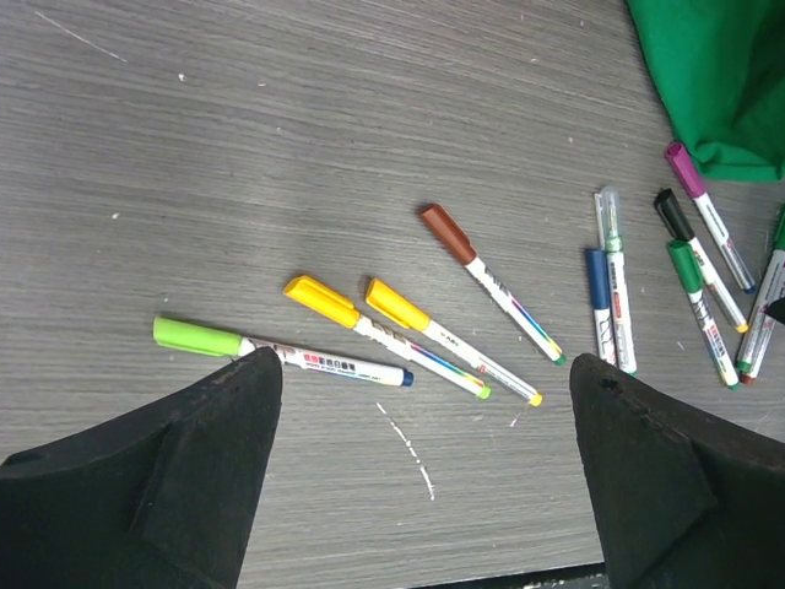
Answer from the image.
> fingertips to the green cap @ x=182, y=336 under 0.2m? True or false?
True.
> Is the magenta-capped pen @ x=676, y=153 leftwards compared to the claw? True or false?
False.
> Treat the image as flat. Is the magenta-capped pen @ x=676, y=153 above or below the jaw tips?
In the image, the magenta-capped pen @ x=676, y=153 is above the jaw tips.
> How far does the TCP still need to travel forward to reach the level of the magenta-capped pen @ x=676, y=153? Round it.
Close to 23cm.
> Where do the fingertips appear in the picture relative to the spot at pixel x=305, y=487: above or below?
In the picture, the fingertips are above the spot at pixel x=305, y=487.
